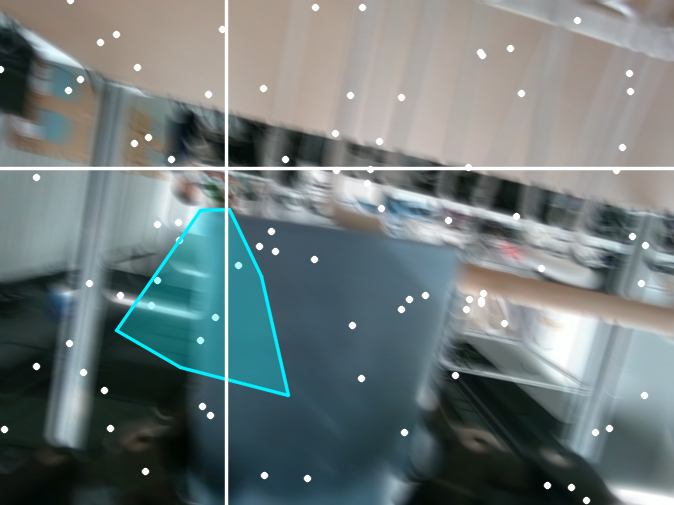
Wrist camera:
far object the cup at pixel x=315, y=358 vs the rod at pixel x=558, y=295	the rod
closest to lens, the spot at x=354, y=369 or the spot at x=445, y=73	the spot at x=354, y=369
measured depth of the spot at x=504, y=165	0.756 m
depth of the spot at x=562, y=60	0.320 m
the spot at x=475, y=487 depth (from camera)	0.089 m
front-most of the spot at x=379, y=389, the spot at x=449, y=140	the spot at x=379, y=389
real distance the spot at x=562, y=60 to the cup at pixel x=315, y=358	0.337 m
